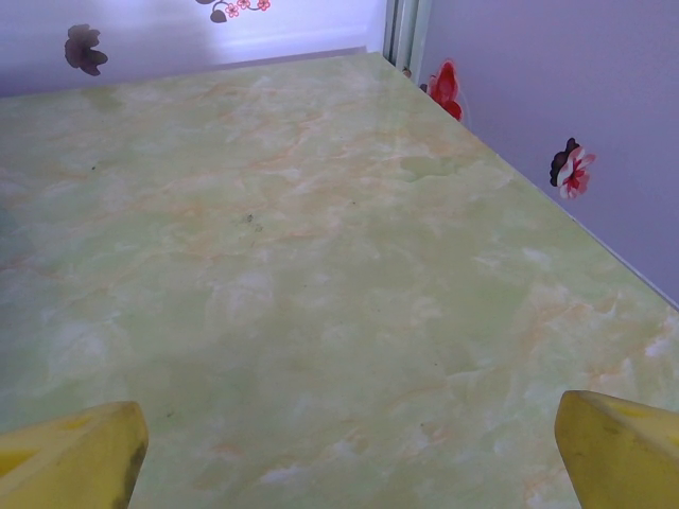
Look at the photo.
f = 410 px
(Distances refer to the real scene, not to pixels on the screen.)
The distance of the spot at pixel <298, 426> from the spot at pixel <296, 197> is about 0.144 meters.
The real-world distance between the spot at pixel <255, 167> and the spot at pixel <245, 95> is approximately 0.109 meters.
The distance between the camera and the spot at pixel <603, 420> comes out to 0.077 meters.
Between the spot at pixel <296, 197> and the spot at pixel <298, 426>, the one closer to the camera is the spot at pixel <298, 426>.
